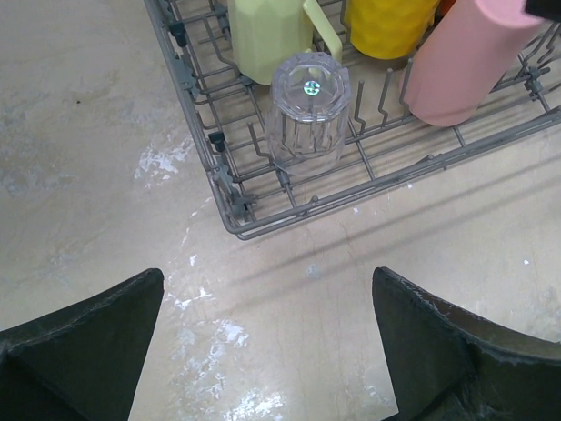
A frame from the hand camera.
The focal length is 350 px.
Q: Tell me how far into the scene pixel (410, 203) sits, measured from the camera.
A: 41.0 centimeters
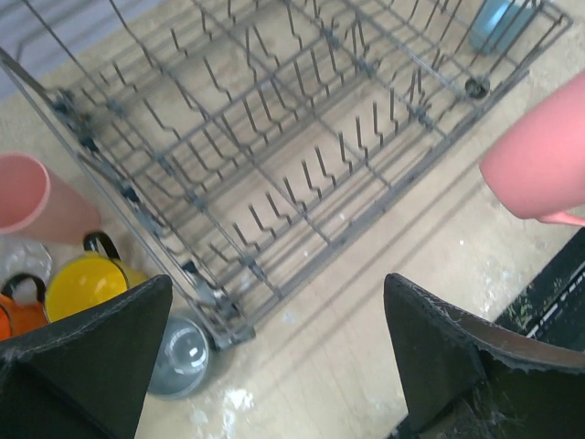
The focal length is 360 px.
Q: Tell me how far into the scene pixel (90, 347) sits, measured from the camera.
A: 8.8 centimeters
